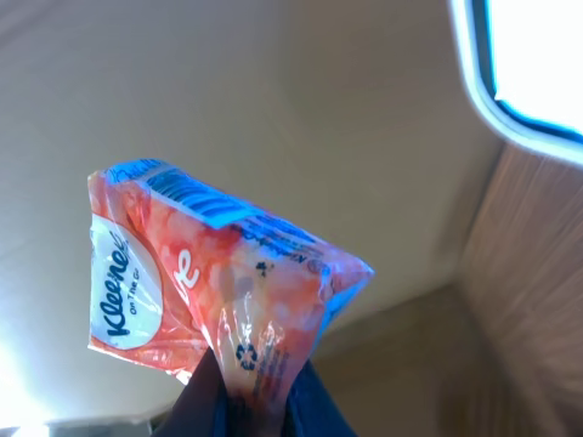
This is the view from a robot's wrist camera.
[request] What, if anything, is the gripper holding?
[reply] A Kleenex tissue pack
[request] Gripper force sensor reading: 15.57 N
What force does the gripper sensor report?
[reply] 15.57 N
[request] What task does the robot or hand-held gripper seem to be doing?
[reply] It seems to be picking up and moving a small pack of Kleenex tissues.
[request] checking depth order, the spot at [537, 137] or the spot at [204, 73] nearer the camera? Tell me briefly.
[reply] Pretty sure it's the spot at [537, 137].
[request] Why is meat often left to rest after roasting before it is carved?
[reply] Resting lets the juices settle back into the meat, so less is lost when it is cut.
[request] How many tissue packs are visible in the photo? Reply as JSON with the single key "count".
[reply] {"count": 1}
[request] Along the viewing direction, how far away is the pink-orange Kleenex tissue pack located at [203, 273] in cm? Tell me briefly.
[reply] I'd say 7.8 cm.
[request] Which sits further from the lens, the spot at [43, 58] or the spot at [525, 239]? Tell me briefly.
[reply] The spot at [525, 239].
